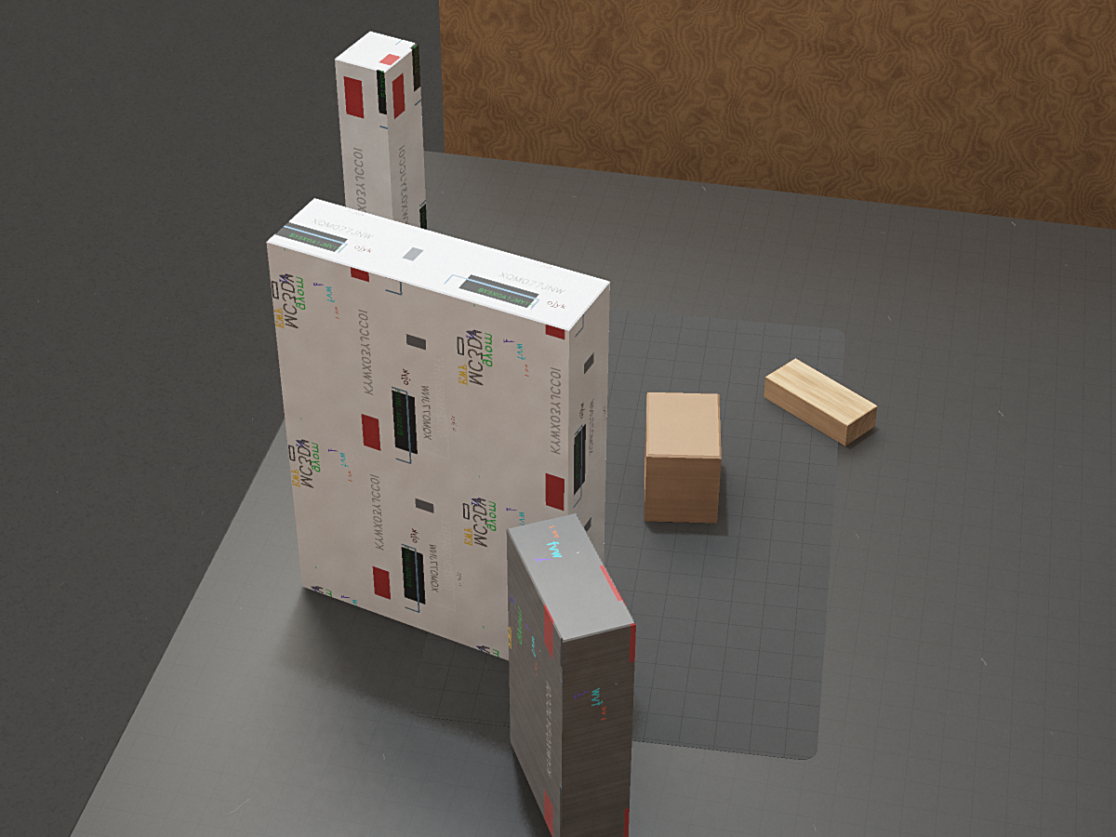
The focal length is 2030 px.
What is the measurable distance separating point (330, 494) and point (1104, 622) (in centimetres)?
49.2

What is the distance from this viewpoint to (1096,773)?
1.179 m

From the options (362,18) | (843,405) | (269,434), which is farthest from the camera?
(362,18)

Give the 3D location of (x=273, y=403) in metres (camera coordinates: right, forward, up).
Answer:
(-0.342, 2.439, 0.018)

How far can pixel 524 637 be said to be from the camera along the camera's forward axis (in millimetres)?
1104

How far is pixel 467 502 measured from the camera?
1.183 metres

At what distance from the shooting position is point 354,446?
1.200 metres

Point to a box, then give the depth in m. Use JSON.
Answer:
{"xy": [382, 128], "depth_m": 1.441}

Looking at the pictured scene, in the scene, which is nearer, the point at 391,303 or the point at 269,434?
the point at 391,303

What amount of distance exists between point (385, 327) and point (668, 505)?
0.289 metres

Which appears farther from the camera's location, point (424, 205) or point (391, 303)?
point (424, 205)

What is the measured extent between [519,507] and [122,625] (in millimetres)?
1081

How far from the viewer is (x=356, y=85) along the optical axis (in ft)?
4.691

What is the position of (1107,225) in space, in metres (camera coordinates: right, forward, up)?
(0.476, 1.757, 0.167)

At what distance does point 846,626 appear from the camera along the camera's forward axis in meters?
1.274

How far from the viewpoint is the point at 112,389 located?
8.069ft

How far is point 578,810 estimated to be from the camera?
1.108 m

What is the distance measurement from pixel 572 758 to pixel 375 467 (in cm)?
22.7
